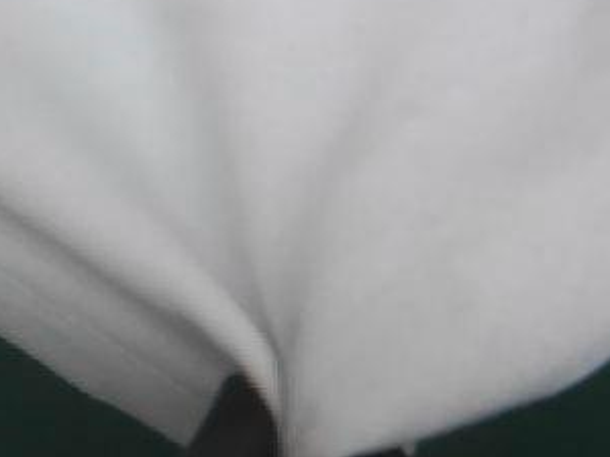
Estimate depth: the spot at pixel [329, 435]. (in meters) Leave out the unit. 0.103
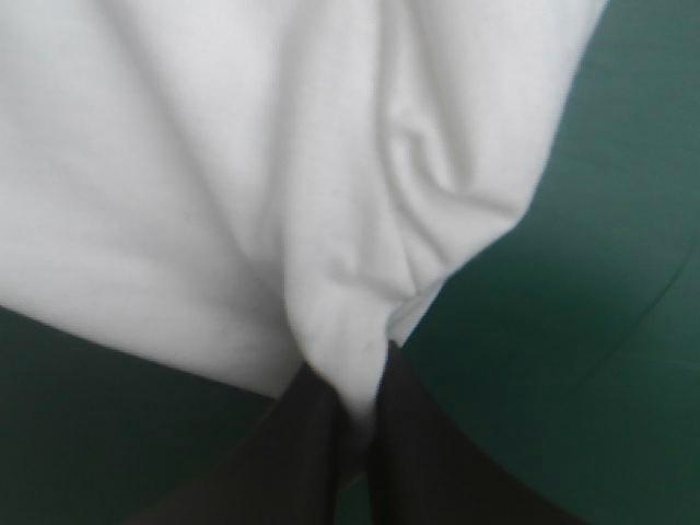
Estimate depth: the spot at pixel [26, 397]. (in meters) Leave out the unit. 0.129
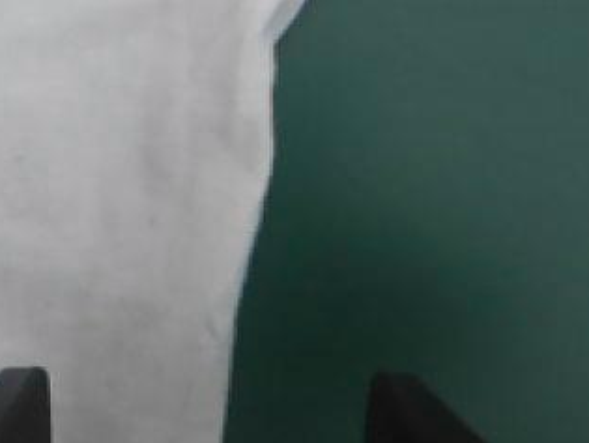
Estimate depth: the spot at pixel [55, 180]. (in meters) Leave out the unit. 0.167
